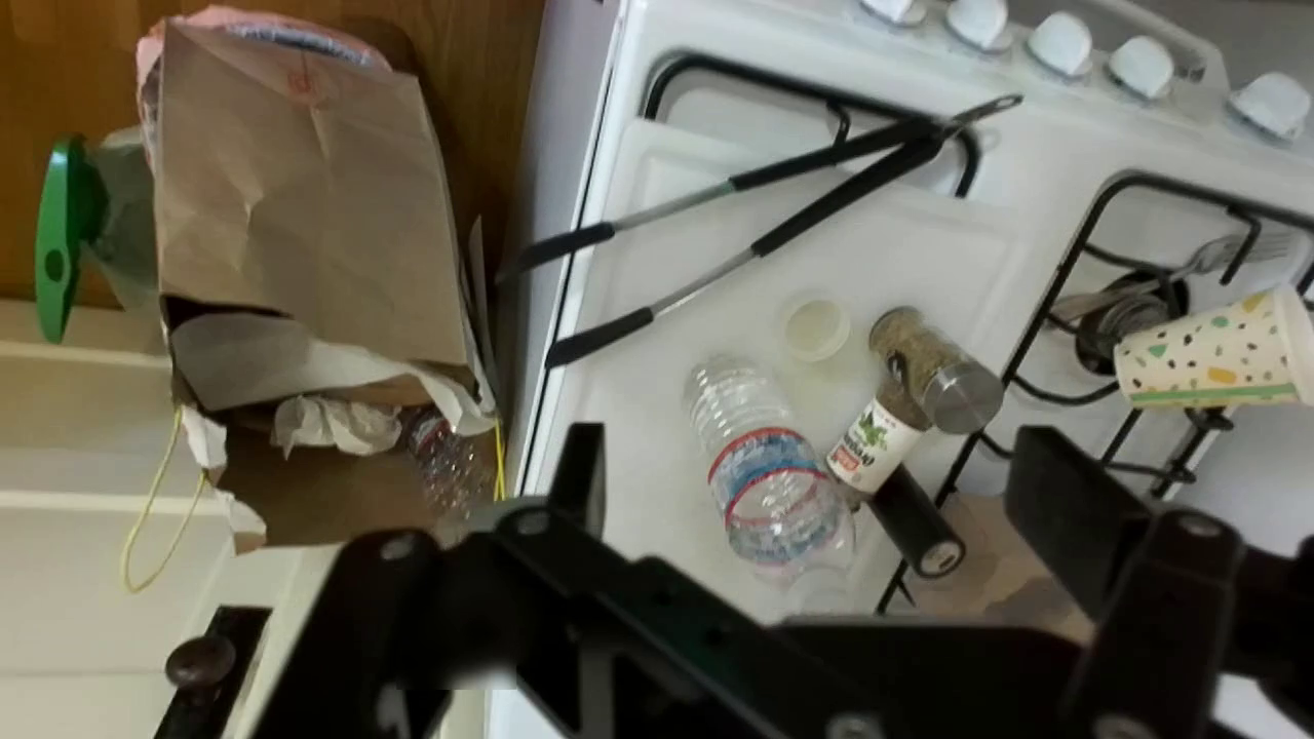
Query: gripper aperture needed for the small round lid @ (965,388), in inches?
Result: I'd say 1.7 inches.
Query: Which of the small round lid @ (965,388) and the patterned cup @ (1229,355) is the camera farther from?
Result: My answer is the patterned cup.
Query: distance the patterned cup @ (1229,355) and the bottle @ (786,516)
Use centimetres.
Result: I get 37.9 centimetres.
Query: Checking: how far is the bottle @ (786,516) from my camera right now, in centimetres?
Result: Around 36.3 centimetres.
